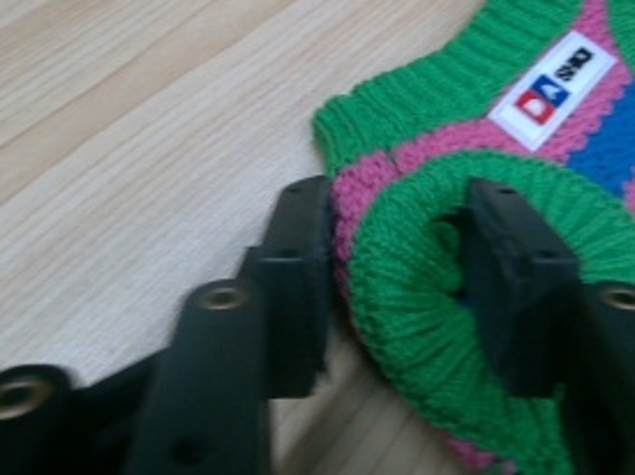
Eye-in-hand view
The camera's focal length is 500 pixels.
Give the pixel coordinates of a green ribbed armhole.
(414, 298)
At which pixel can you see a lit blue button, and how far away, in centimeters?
lit blue button not found
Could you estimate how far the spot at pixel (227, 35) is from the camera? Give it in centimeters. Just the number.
13.9
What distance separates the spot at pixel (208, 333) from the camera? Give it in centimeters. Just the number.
6.5
